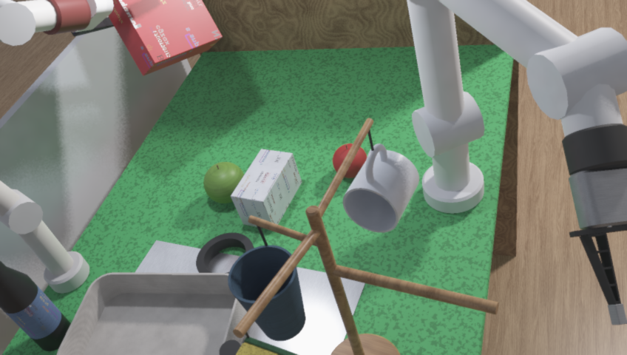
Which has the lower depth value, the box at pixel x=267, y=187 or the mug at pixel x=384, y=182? The mug.
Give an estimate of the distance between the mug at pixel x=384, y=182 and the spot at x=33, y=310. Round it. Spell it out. Sixty centimetres.
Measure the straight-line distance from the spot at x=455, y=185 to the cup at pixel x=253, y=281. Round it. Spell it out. Forty-three centimetres.
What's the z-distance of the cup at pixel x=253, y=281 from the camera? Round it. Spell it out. Seventy-six centimetres.
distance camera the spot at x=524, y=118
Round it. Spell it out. Two hundred twenty-eight centimetres.
